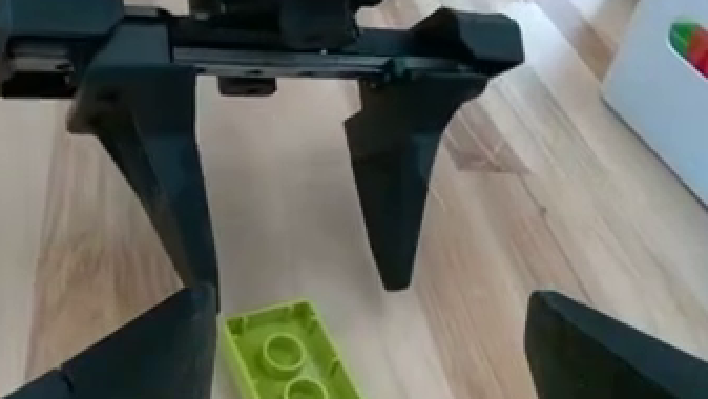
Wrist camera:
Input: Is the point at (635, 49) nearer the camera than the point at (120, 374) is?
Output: nope
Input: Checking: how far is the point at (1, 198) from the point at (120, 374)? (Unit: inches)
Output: ~7.6 in
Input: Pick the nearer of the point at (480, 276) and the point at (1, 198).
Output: the point at (1, 198)
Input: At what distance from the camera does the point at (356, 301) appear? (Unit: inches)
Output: ~9.8 in
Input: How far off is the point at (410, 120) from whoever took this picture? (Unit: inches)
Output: ~9.3 in
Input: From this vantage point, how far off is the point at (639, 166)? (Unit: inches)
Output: ~14.6 in
